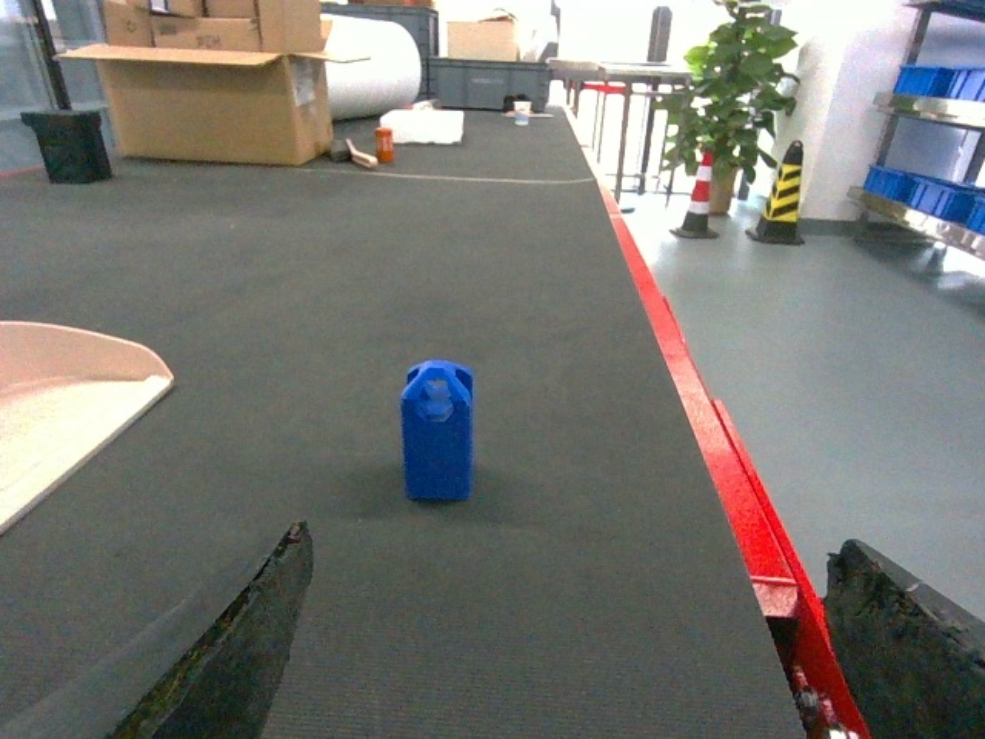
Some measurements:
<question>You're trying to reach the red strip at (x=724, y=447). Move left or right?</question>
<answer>Right.</answer>
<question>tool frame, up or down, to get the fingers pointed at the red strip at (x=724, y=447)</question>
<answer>Down.</answer>
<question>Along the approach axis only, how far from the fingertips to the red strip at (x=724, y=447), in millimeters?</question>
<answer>329 millimeters.</answer>
